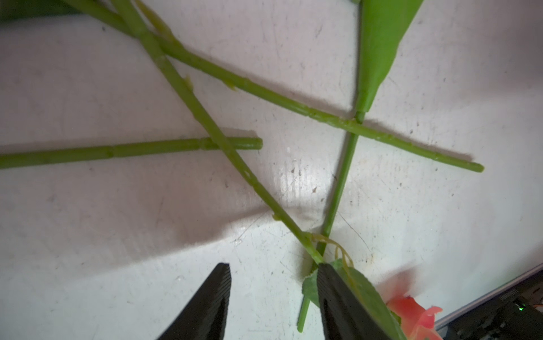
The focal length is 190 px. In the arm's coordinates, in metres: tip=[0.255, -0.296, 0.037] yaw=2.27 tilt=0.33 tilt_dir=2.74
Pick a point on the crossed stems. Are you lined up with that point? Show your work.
Crossed stems: at (224, 148)
Spot straight below the gripper: (260, 241)
Error right in the image ≈ -0.018 m
Error up in the image ≈ 0.058 m
Image right, in the arm's axes = (cos(yaw), sin(yaw)) = (cos(2.27), sin(2.27)) = (-0.644, 0.765)
Image up, in the arm's axes = (-sin(yaw), cos(yaw)) = (-0.765, -0.644)
Move = error right × image right + error up × image up = -0.018 × (-0.644, 0.765) + 0.058 × (-0.765, -0.644) = (-0.033, -0.051) m
Goal = tip + move = (0.255, -0.296) + (-0.033, -0.051) = (0.222, -0.347) m
Distance to move = √((-0.033)² + (-0.051)²) = 0.061 m
Lined up (within 0.02 m)? 0.061 ≥ 0.02, so no
